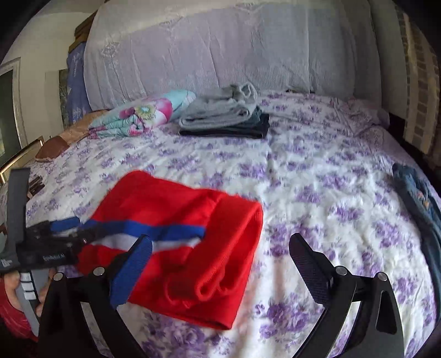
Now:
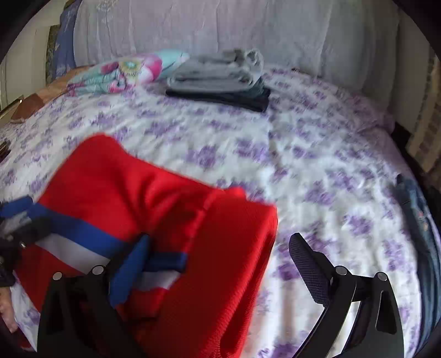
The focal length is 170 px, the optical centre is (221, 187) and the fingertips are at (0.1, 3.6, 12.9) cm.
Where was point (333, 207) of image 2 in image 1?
[321, 203]
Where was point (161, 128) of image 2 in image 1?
[180, 163]
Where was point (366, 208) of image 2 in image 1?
[356, 200]
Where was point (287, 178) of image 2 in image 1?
[281, 187]
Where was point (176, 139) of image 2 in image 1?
[193, 170]
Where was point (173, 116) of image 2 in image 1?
[188, 152]
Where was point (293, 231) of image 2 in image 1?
[283, 225]
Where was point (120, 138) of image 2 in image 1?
[149, 172]
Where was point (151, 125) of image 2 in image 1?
[172, 162]
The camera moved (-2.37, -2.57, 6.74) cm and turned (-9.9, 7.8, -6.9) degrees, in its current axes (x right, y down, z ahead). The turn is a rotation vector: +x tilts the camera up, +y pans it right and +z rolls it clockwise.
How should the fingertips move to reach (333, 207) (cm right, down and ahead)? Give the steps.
Same point in image 1: (321, 203)
Lens distortion: too large to triangulate
Depth by eye: about 18.1 cm
Right of the camera: about 14.2 cm
Down from the camera: about 2.5 cm
From the fingertips = (right, down, depth) - fingertips = (14.2, 2.5, 18.1) - (0.1, 3.6, 12.9) = (14.1, -1.1, 5.2) cm
Between the fingers? no
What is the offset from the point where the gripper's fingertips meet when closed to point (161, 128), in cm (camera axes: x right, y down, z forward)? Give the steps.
Same point in image 1: (180, 163)
Lens distortion: small
With the camera's turn undone = (180, 163) rotated by (9.9, -7.8, 6.9) degrees = (157, 123)
Parallax in y = 123 - 128 = -5 px, too small to triangulate
Depth by eye: about 26.2 cm
Right of the camera: about -10.2 cm
Down from the camera: about -10.1 cm
From the fingertips = (right, down, depth) - fingertips = (-10.2, -10.1, 26.2) - (0.1, 3.6, 12.9) = (-10.3, -13.7, 13.3) cm
Between the fingers? no
